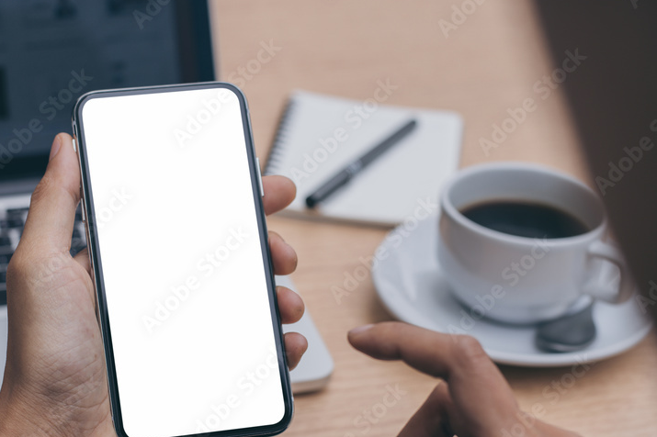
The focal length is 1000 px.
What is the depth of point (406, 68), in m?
0.695
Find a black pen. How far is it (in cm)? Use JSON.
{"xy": [358, 165], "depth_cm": 61.3}
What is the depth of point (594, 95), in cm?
66.0
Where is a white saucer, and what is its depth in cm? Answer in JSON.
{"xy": [500, 341], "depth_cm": 51.3}
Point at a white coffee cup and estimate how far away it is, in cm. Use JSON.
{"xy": [519, 258], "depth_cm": 48.4}
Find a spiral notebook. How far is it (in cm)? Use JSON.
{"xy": [351, 137], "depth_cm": 63.9}
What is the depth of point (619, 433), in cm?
48.3
